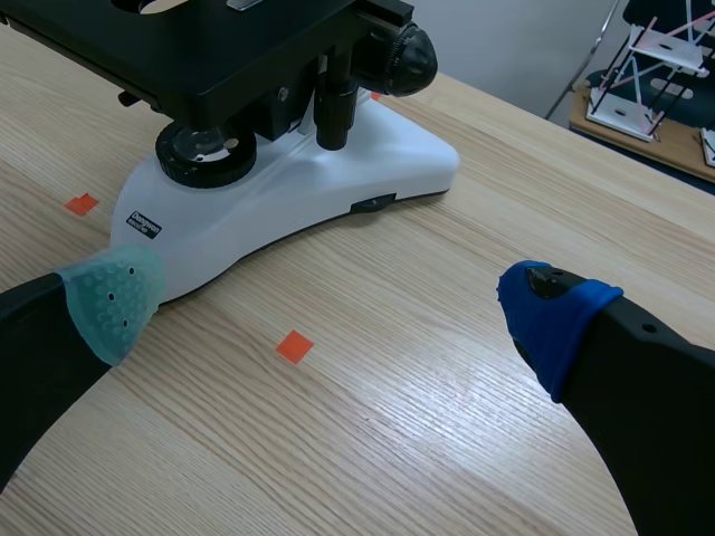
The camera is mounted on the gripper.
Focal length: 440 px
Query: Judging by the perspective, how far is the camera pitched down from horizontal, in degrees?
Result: 55
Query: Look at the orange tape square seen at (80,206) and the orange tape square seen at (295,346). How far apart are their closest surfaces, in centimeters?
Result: 19.6
